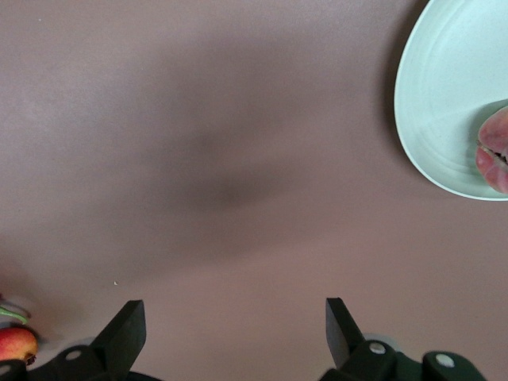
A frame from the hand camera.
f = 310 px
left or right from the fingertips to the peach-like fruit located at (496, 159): right
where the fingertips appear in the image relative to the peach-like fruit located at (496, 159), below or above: below
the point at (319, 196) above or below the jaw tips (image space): above
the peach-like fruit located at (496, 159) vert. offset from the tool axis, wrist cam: 0.076 metres up
